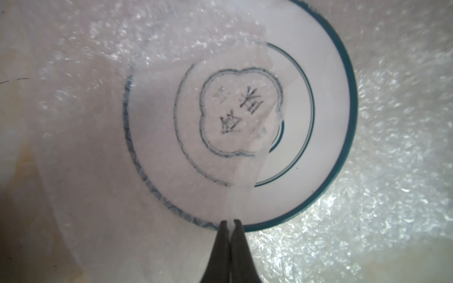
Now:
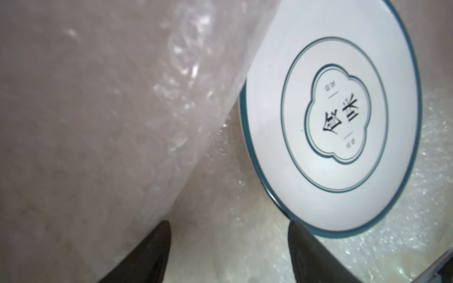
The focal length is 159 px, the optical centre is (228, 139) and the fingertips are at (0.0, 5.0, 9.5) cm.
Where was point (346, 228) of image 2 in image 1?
[268, 219]
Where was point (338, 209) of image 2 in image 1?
[260, 202]
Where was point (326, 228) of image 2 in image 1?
[248, 223]
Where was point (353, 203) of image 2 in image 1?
[279, 191]
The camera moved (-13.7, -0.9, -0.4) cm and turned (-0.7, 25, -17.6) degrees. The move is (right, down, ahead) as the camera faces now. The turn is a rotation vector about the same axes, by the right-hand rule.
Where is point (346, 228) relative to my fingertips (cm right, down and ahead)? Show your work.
Same point in image 1: (268, 219)
Lens distortion: small
With the camera's turn undone = (268, 219) rotated by (0.7, -25, 17.6) degrees = (172, 216)
Disparity in x = 172 - 346 = -174 px
Pixels from centre = 172 - 228 = -56 px
Depth = (focal length × move right - pixels from centre × move ahead) / disparity = (159 × (-13.7) - (-56) × (-0.4)) / (-174) = (-2178.3 - 22.4) / (-174) = -2200.7 / (-174) = 12.6 cm
Right of the camera ≈ 9.4 cm
Down from the camera ≈ 6.6 cm
From the fingertips = (right, down, depth) - fingertips = (9.4, 6.6, 12.6) - (0.0, 5.0, 9.5) = (9.4, 1.6, 3.1) cm
Between the fingers? no
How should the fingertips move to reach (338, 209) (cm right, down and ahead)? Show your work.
Same point in image 1: (260, 202)
Lens distortion: small
With the camera's turn undone = (260, 202) rotated by (0.7, -25, 17.6) degrees = (169, 198)
Disparity in x = 169 - 338 = -169 px
Pixels from centre = 169 - 228 = -59 px
Depth = (focal length × move right - pixels from centre × move ahead) / disparity = (159 × (-13.7) - (-59) × (-0.4)) / (-169) = (-2178.3 - 23.6) / (-169) = -2201.9 / (-169) = 13.0 cm
Right of the camera ≈ 9.0 cm
Down from the camera ≈ 5.3 cm
From the fingertips = (right, down, depth) - fingertips = (9.0, 5.3, 13.0) - (0.0, 5.0, 9.5) = (9.0, 0.3, 3.5) cm
Between the fingers? no
